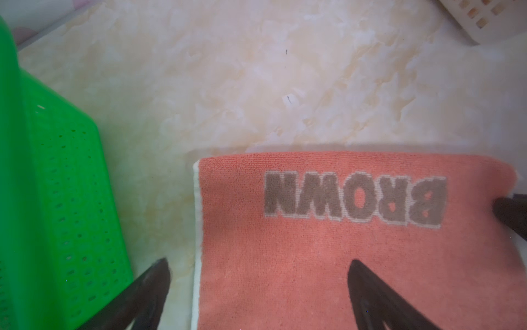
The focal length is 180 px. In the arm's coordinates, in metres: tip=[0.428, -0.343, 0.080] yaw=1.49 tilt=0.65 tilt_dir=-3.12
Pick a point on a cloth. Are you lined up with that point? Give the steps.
Cloth: at (257, 263)
Spot straight below the gripper: (261, 241)
Error right in the picture ≈ -0.004 m
Error up in the picture ≈ -0.017 m
Picture right, in the arm's axes = (cos(yaw), sin(yaw)) = (cos(1.49), sin(1.49)) = (0.081, 0.997)
Picture up, in the arm's axes = (-sin(yaw), cos(yaw)) = (-0.997, 0.081)
Move = error right * picture right + error up * picture up = -0.004 * (0.081, 0.997) + (-0.017) * (-0.997, 0.081) = (0.017, -0.005) m
Goal = tip + move = (0.428, -0.343) + (0.017, -0.005) = (0.445, -0.348) m
Distance to move = sqrt(0.017^2 + (-0.005)^2) = 0.018 m
Lined up (within 0.02 m)? 0.018 < 0.02, so yes
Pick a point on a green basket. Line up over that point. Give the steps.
Green basket: at (56, 199)
Spot straight below the gripper: (261, 241)
Error right in the picture ≈ -0.122 m
Error up in the picture ≈ 0.034 m
Picture right, in the arm's axes = (cos(yaw), sin(yaw)) = (cos(1.49), sin(1.49)) = (0.081, 0.997)
Picture up, in the arm's axes = (-sin(yaw), cos(yaw)) = (-0.997, 0.081)
Move = error right * picture right + error up * picture up = -0.122 * (0.081, 0.997) + 0.034 * (-0.997, 0.081) = (-0.044, -0.119) m
Goal = tip + move = (0.428, -0.343) + (-0.044, -0.119) = (0.384, -0.462) m
Distance to move = sqrt((-0.044)^2 + (-0.119)^2) = 0.127 m
Lined up before moving (within 0.02 m)? 0.127 >= 0.02, so no
